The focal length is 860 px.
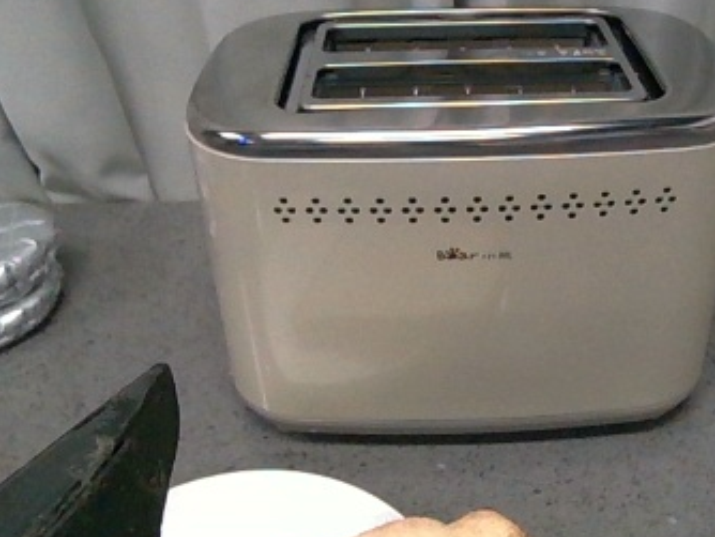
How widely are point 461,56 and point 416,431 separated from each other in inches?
7.39

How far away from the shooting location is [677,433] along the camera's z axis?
0.44m

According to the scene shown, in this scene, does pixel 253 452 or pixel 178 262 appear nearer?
pixel 253 452

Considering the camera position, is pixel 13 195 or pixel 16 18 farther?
pixel 13 195

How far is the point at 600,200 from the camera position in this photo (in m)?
0.35

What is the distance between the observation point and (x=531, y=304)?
1.255 ft

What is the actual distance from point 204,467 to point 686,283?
255mm

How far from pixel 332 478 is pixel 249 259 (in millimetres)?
126

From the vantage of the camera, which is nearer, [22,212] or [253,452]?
[253,452]

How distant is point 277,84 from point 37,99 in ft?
0.95

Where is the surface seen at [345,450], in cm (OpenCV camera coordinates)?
(-0.5, 9.3, 45.1)

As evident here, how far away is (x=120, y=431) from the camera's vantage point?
89mm

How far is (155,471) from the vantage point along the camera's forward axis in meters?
0.10

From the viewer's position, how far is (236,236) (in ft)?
1.24

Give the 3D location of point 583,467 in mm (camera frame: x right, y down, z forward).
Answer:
(113, 99, 425)

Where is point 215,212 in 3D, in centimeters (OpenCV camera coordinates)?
(-6.1, -2.5, 37.9)

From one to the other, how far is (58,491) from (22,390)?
45.7 centimetres

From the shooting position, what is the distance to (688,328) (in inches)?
15.62

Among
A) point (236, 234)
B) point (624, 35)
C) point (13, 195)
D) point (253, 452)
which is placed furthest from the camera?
point (13, 195)

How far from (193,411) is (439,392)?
145 millimetres

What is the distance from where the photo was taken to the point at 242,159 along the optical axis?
35.1cm

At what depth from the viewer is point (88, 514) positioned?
0.270 feet

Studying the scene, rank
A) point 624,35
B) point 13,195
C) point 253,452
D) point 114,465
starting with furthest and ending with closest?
1. point 13,195
2. point 253,452
3. point 624,35
4. point 114,465
